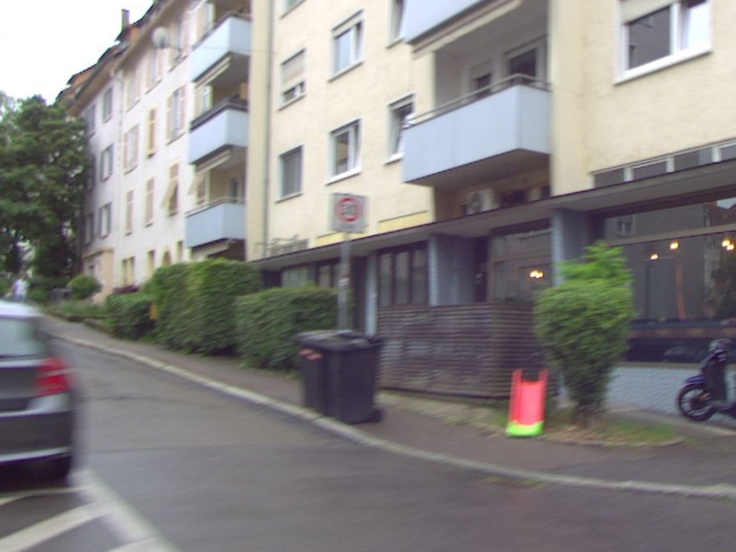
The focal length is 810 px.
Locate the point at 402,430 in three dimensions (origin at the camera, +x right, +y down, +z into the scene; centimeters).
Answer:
(44, 182, 981)

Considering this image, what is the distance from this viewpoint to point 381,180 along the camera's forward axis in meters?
19.6

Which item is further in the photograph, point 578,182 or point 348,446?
point 578,182

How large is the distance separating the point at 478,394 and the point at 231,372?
6.41m

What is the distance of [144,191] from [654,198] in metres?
30.0

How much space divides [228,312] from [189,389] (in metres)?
5.91

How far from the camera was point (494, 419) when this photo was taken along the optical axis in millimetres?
9999

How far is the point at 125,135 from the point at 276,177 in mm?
19198

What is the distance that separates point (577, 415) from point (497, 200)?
5.97 meters

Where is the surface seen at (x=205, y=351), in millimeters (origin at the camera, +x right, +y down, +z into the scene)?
(-3786, 1738, 19560)

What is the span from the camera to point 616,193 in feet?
39.7

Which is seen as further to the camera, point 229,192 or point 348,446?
point 229,192

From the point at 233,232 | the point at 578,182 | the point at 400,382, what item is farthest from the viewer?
the point at 233,232

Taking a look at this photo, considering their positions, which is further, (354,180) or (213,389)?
(354,180)

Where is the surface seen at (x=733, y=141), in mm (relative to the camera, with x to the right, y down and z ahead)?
(5167, -1851, 10985)

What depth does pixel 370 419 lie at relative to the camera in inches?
404

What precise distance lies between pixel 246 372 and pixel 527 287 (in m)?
6.12

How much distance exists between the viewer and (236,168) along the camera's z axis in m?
28.2

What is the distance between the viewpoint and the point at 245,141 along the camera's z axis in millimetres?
25590

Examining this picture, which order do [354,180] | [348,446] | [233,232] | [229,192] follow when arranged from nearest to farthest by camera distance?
1. [348,446]
2. [354,180]
3. [233,232]
4. [229,192]

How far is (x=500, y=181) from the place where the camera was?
15.6 m

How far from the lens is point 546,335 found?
9357 mm

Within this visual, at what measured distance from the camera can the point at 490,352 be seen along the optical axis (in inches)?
420
